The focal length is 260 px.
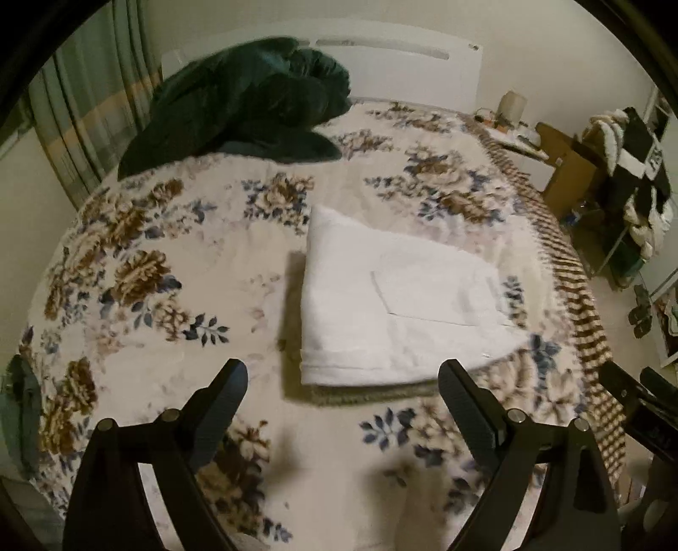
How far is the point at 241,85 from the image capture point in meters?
0.540

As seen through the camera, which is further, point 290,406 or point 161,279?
point 161,279

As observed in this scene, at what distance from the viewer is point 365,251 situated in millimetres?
348

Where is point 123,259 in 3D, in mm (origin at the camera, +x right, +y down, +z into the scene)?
(-533, -71, 461)

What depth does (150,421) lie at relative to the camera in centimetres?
29.9

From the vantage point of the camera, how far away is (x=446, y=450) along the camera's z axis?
0.990 feet

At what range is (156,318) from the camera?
0.395 m

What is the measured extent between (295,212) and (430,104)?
1175 mm

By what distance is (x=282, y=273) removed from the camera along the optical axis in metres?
0.460

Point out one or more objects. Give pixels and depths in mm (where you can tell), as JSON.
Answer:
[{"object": "floral bedspread", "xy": [177, 262], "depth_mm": 463}, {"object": "dark green duvet", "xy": [246, 102], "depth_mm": 587}, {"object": "white headboard", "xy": [401, 63]}]

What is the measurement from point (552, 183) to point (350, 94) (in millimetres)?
1358

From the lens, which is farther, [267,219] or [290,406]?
[267,219]

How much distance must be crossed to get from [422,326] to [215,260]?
401 millimetres

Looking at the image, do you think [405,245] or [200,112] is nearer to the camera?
[405,245]

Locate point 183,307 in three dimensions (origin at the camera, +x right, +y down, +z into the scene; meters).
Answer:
(-0.291, 0.034, 0.411)

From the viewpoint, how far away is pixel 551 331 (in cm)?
39.5

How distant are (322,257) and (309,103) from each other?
633 millimetres

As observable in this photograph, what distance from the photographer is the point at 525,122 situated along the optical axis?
3.769ft
